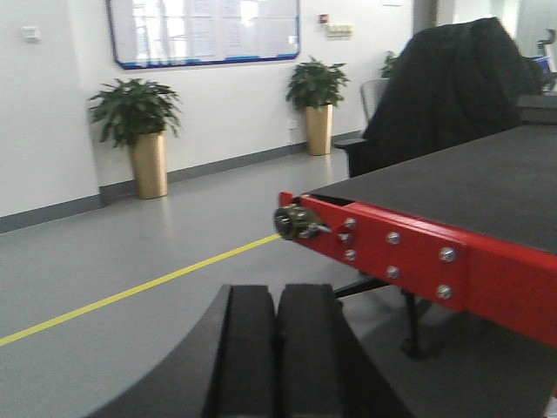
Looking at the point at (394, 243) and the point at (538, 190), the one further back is the point at (538, 190).
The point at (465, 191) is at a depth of 75 cm.
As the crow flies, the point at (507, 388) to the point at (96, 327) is 180 cm.
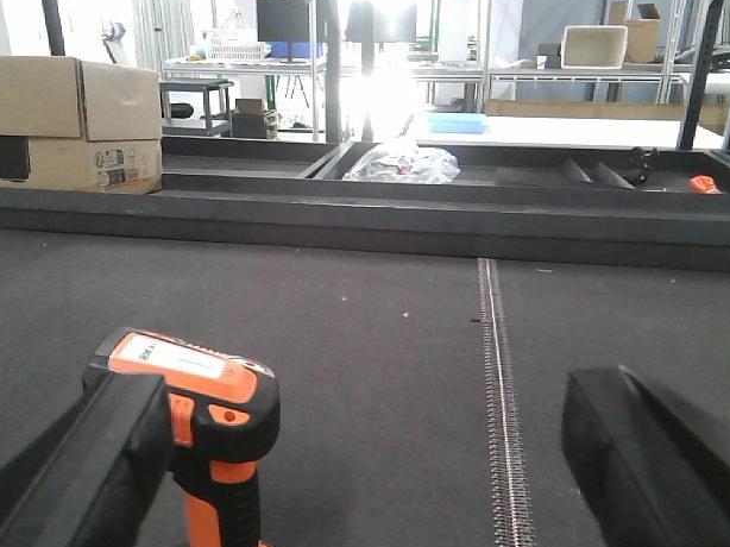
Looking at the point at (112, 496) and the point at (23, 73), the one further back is the point at (23, 73).
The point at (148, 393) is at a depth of 10 cm.
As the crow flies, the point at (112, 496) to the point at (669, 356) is 70 cm.
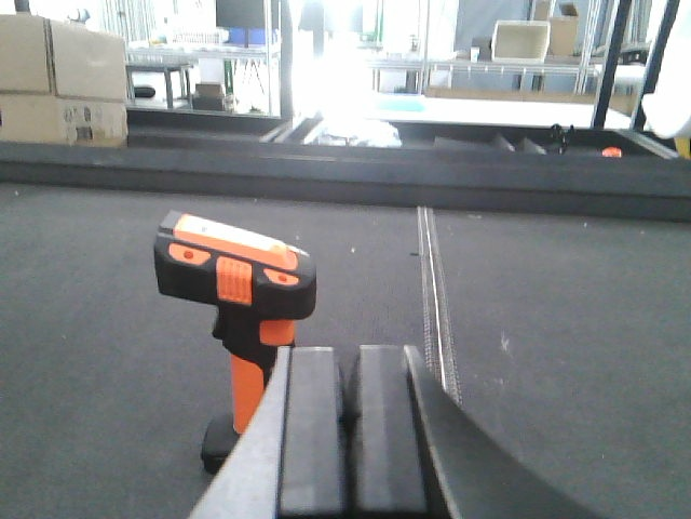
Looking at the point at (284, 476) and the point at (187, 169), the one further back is the point at (187, 169).
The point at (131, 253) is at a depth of 74 cm.
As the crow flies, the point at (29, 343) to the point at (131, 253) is 22 cm.
